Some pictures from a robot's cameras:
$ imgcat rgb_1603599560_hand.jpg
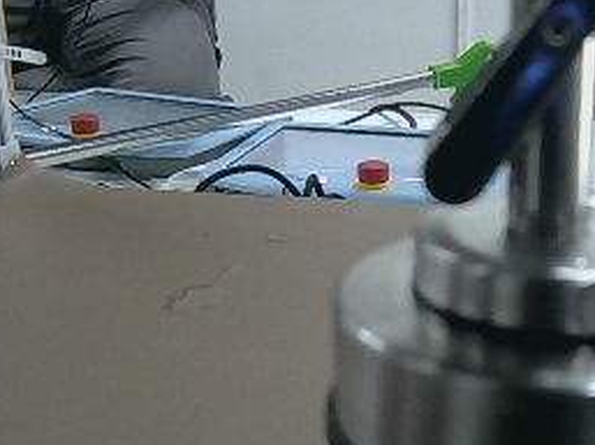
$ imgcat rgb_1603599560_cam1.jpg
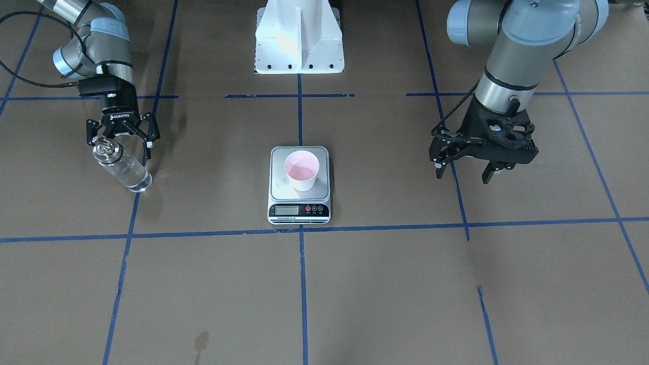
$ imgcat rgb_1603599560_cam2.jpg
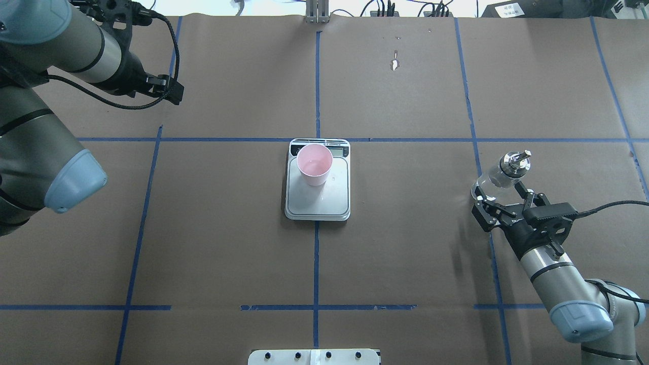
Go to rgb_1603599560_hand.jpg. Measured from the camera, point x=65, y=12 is 172.0 cm away.
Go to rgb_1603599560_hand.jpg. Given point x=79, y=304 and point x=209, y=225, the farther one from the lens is point x=209, y=225.
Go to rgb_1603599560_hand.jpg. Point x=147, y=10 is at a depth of 166.4 cm.
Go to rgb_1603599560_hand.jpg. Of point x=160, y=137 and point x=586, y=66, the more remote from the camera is point x=160, y=137.
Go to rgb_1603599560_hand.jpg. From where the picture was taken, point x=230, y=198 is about 70.7 cm away.
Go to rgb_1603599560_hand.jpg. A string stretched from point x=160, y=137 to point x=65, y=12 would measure 71.9 cm.
